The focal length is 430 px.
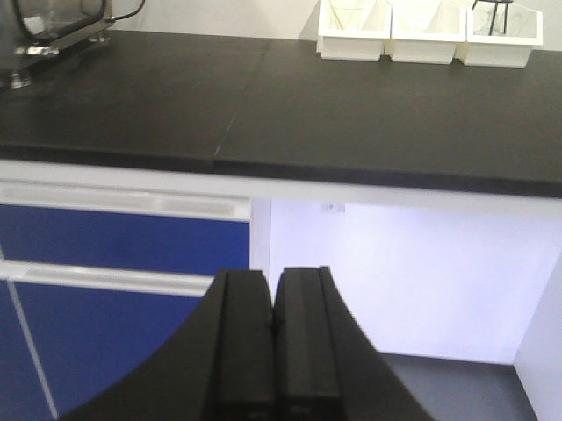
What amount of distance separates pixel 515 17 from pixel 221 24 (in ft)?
2.358

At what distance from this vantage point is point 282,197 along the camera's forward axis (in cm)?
55.5

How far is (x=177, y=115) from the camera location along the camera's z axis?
2.172 feet

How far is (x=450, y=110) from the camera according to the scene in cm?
71.9

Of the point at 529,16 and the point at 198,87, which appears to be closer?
the point at 198,87

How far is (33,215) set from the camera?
0.638 m

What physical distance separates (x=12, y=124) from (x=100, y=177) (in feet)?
0.526

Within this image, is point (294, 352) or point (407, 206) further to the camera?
point (407, 206)

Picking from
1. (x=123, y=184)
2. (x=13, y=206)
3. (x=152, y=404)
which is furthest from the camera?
(x=13, y=206)

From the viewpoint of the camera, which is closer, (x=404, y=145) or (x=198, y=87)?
(x=404, y=145)

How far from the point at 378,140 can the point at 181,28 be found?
2.637ft

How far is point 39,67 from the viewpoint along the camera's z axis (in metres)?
0.837

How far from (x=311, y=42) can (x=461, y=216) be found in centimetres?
56.7

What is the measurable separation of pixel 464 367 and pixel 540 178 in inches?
32.27

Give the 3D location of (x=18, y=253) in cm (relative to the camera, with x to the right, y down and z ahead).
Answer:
(-39.5, 9.8, 68.1)

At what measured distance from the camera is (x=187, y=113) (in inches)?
26.44

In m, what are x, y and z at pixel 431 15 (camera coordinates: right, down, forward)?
(0.404, -0.445, 1.107)

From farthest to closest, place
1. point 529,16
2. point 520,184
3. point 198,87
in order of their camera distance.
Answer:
1. point 529,16
2. point 198,87
3. point 520,184

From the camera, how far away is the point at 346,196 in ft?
1.776

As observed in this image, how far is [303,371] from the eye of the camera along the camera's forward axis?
0.265 ft

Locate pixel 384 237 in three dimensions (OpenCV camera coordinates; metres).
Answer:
(0.253, 0.104, 0.980)

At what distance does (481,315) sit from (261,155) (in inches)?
31.82

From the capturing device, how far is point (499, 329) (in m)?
1.078
